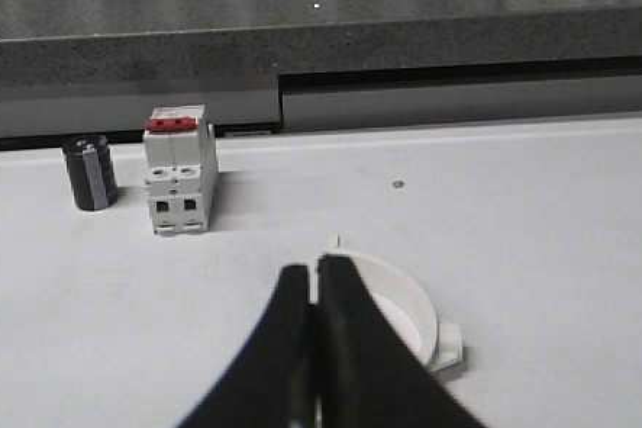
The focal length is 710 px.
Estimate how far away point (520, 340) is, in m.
0.361
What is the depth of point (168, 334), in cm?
37.8
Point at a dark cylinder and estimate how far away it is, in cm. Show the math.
Location: (87, 155)
Opposite edges: (83, 135), (97, 209)
Size in the image = √((97 − 83)² + (209 − 135)²) = 75 px
Actual size ≈ 5.1 cm
Depth = focal length × actual size / size in the image = 710 × 5.1 / 75 = 48.3 cm
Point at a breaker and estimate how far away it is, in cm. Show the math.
Location: (177, 131)
Opposite edges: (178, 106), (183, 231)
Size in the image = √((183 − 178)² + (231 − 106)²) = 125 px
Actual size ≈ 8.1 cm
Depth = focal length × actual size / size in the image = 710 × 8.1 / 125 = 46.0 cm
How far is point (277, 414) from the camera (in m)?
0.072
